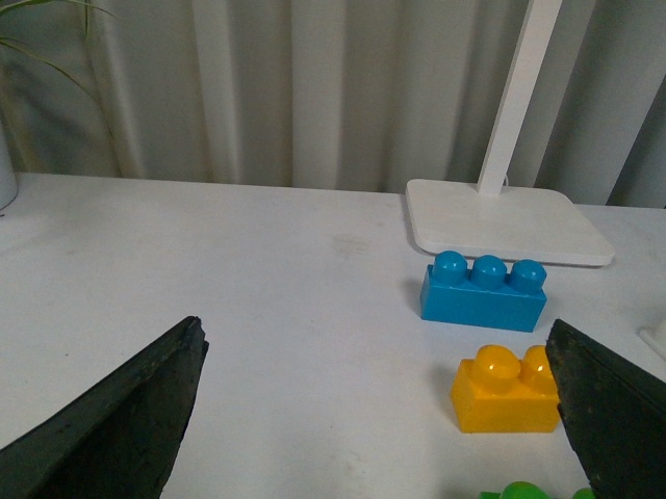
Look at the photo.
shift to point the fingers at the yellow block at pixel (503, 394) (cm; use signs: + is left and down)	-9.6, +13.7
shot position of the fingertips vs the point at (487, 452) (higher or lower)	higher
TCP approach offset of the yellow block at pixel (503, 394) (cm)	10.1
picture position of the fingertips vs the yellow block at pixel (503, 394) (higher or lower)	higher
